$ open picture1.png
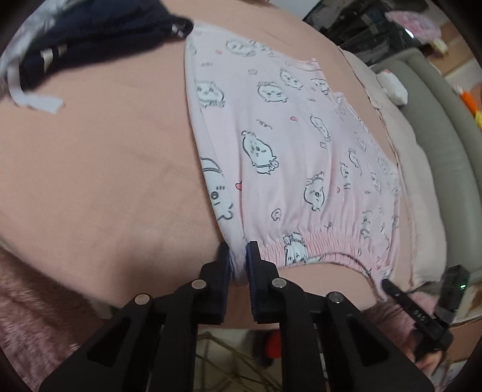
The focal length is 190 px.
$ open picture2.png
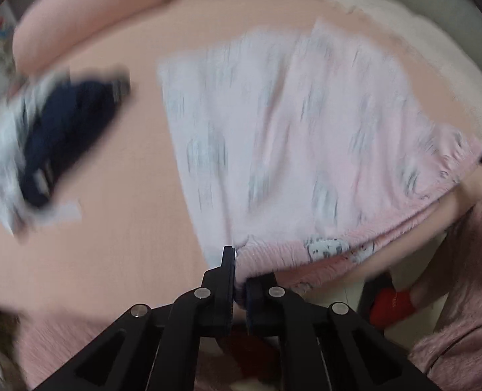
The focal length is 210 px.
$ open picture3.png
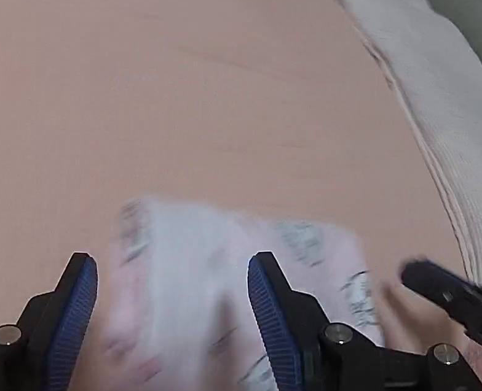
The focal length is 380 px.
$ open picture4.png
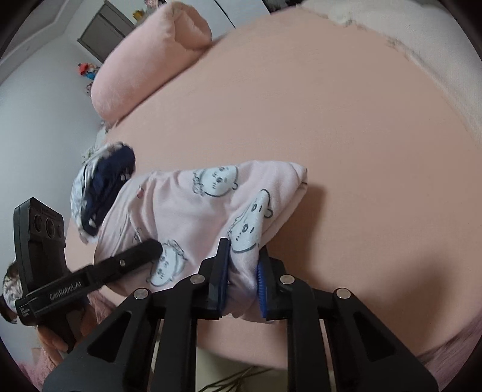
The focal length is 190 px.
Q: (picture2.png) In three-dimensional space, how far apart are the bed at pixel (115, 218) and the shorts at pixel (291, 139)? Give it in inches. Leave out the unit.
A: 8.7
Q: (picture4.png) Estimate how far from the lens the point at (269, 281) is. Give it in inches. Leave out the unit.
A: 3.3
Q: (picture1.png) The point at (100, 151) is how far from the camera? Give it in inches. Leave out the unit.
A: 4.3
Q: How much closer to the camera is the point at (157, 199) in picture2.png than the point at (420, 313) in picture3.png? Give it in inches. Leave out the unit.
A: 4.4
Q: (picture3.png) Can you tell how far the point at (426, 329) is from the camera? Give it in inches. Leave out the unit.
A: 12.3
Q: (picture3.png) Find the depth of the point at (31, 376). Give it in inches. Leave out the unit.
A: 2.6
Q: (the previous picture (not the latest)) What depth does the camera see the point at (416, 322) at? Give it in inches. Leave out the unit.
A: 12.5
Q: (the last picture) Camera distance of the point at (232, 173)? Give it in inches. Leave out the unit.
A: 6.6
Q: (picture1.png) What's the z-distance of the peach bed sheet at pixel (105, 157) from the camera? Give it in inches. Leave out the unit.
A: 4.3
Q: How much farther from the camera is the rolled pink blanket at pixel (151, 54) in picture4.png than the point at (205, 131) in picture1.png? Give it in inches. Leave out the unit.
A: 18.6
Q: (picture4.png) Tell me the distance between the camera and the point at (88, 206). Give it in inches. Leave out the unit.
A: 15.8
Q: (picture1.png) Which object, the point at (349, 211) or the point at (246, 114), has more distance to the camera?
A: point at (349, 211)
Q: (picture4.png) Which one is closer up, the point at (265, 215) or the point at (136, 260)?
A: point at (265, 215)
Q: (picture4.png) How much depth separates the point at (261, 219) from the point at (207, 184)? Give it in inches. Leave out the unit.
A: 1.8
